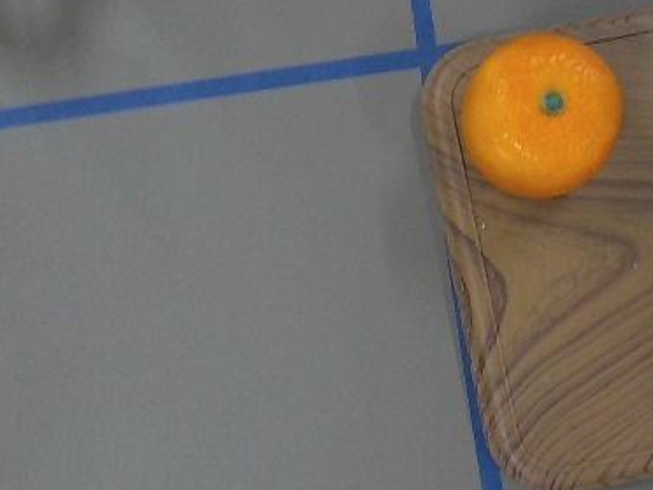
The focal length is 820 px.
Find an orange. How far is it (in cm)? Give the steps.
Position in the image: (541, 106)
Endpoints: (509, 192), (570, 39)
Size in pixels = sqrt((570 - 509)**2 + (192 - 39)**2) = 165 px
Real size ~ 7.1 cm
Depth = focal length * real size / size in pixels = 820 * 7.1 / 165 = 35.3 cm
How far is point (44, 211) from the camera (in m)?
0.413
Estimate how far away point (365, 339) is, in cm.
40.1
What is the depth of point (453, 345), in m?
0.399
